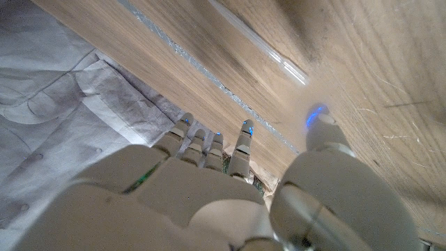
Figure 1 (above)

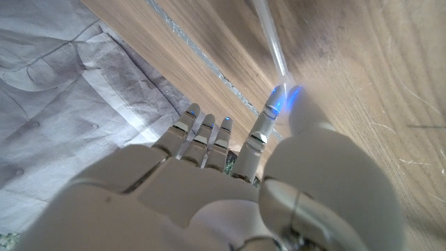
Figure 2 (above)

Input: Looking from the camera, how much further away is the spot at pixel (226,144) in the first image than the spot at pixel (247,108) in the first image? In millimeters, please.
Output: The depth gap between the spot at pixel (247,108) in the first image and the farther spot at pixel (226,144) in the first image is 274 mm.
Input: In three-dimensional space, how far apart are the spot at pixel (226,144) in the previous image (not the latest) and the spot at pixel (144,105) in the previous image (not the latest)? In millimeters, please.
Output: The 3D distance between the spot at pixel (226,144) in the previous image (not the latest) and the spot at pixel (144,105) in the previous image (not the latest) comes to 293 mm.
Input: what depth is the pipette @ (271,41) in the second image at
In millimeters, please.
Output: The range from the camera to the pipette @ (271,41) in the second image is 143 mm.
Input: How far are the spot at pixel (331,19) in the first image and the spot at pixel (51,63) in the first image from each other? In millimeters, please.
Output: A straight line from the spot at pixel (331,19) in the first image to the spot at pixel (51,63) in the first image would be 555 mm long.
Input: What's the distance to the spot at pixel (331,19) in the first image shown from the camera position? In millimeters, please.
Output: Judging by eye, the spot at pixel (331,19) in the first image shown is 123 mm from the camera.
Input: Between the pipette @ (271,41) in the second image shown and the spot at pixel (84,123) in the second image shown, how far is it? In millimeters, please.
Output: distance from the spot at pixel (84,123) in the second image shown to the pipette @ (271,41) in the second image shown is roughly 458 mm
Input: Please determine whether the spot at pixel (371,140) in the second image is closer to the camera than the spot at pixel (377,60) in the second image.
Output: No
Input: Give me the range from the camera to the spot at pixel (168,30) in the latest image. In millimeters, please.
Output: The spot at pixel (168,30) in the latest image sits 235 mm from the camera.
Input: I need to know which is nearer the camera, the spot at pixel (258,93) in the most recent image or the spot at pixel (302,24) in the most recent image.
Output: The nearer to the camera, of the spot at pixel (258,93) in the most recent image and the spot at pixel (302,24) in the most recent image, is the spot at pixel (302,24) in the most recent image.
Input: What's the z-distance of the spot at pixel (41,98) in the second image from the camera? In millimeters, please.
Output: The camera depth at the spot at pixel (41,98) in the second image is 345 mm.
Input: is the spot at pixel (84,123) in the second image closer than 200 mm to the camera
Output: No
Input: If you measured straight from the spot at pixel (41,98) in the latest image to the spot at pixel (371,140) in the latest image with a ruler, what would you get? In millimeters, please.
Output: The distance of the spot at pixel (41,98) in the latest image from the spot at pixel (371,140) in the latest image is about 601 mm.
